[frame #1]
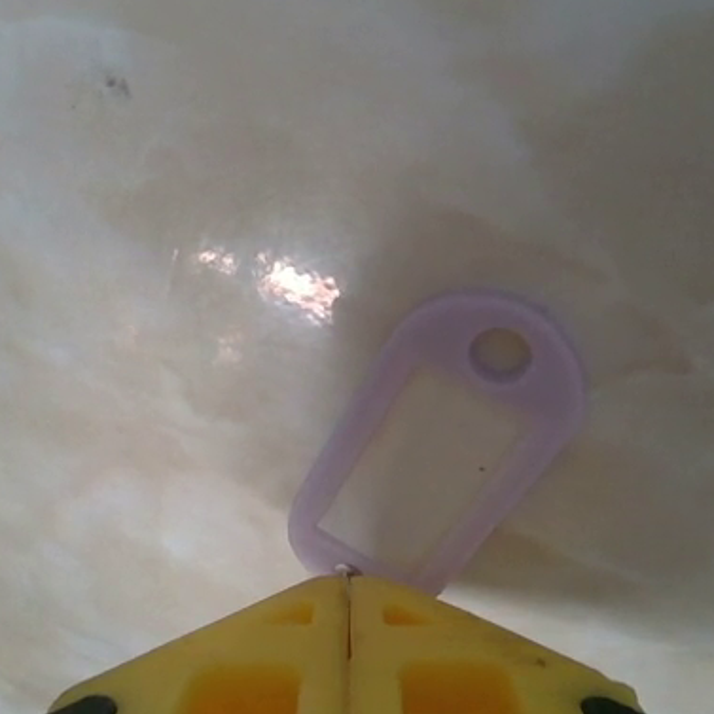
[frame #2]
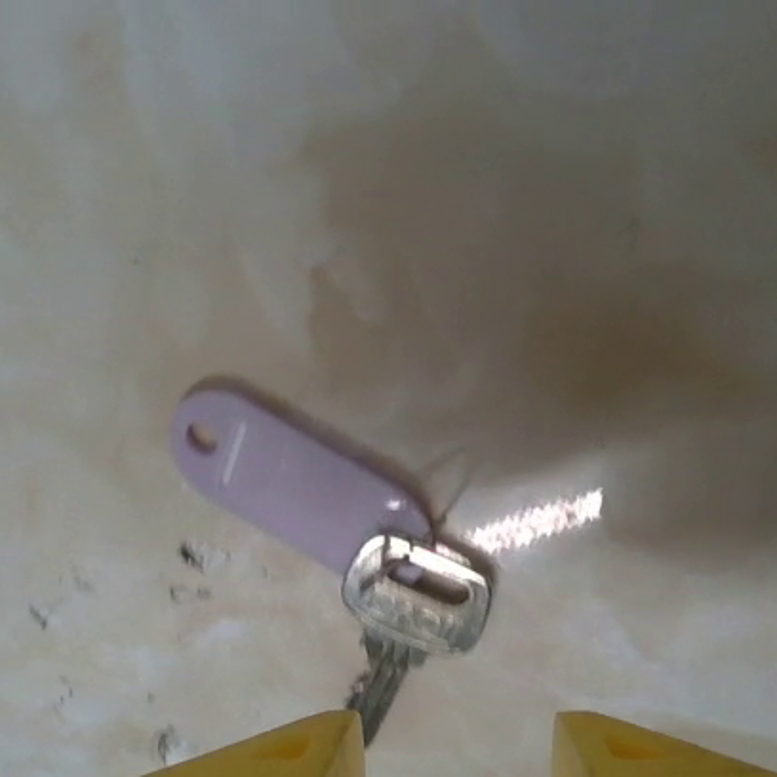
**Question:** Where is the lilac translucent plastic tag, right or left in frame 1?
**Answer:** right

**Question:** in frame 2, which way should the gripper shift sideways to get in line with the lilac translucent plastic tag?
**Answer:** left

